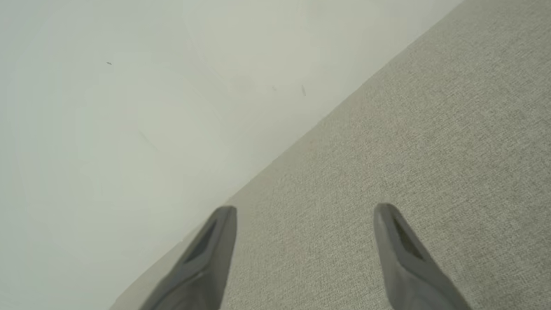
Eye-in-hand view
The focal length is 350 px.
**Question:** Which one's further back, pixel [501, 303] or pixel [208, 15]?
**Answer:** Pixel [208, 15]

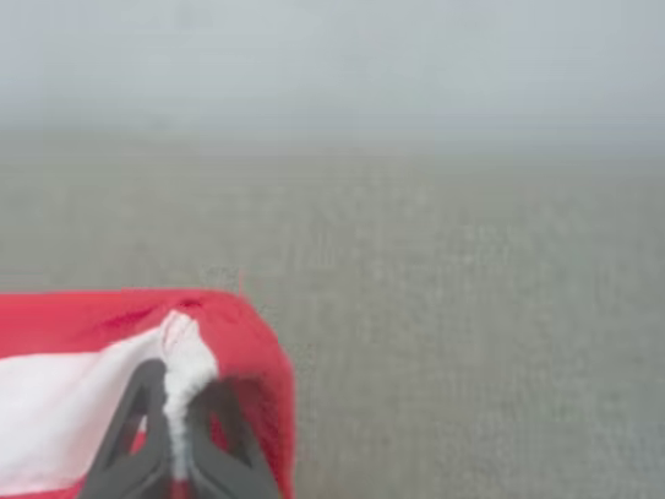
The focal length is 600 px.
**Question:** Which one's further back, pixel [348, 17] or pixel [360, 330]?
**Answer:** Pixel [348, 17]

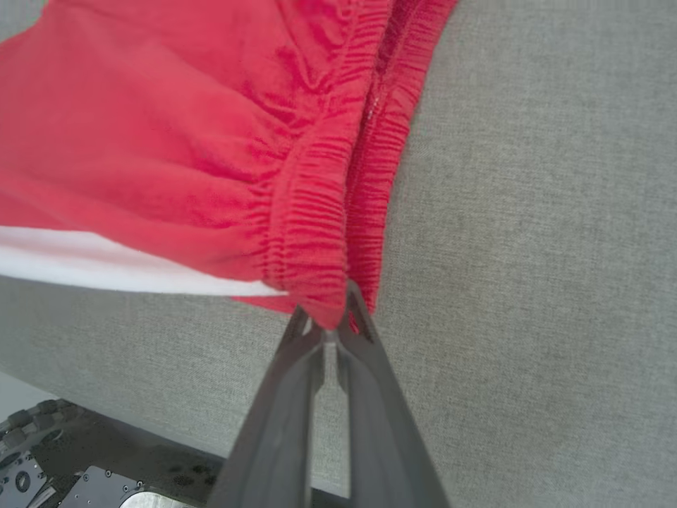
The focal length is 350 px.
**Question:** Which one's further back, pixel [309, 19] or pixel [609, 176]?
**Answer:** Pixel [309, 19]

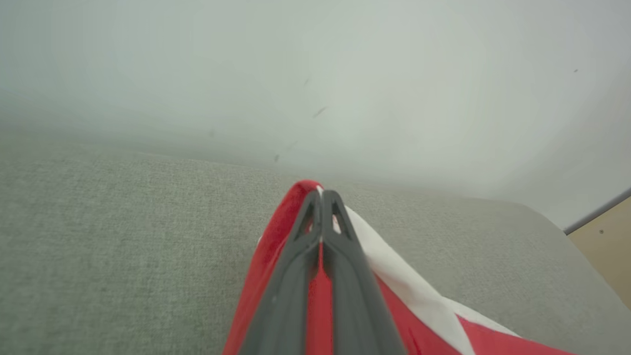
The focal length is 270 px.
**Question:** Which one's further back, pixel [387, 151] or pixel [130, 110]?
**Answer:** Pixel [387, 151]

